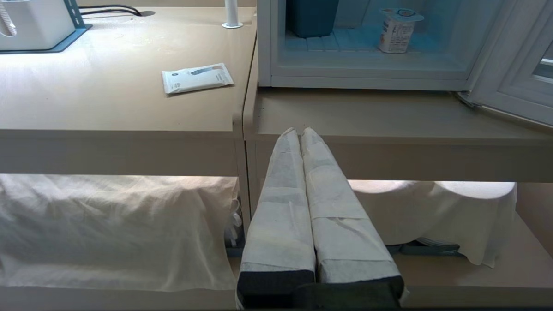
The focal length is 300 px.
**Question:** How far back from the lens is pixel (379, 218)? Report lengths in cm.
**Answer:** 74.1 centimetres

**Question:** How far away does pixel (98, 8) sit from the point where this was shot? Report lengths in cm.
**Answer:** 90.1 centimetres

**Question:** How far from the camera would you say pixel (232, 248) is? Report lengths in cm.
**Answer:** 80.7 centimetres

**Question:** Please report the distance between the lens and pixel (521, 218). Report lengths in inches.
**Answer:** 37.3 inches

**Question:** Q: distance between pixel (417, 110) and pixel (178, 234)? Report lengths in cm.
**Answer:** 60.6 centimetres

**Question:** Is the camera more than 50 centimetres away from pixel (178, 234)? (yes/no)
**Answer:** Yes

